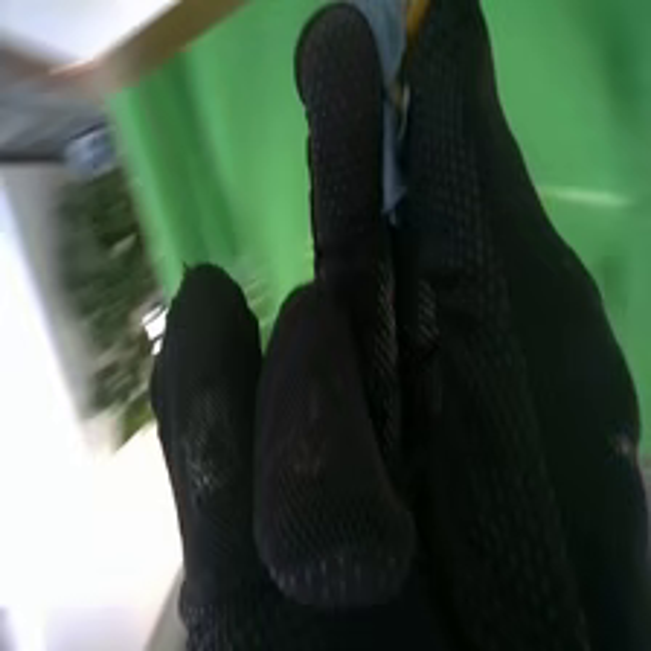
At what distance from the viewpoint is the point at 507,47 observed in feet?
3.420

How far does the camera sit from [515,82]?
1.069 m

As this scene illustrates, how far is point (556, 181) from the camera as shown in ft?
3.749

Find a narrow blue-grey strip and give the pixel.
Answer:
(393, 132)
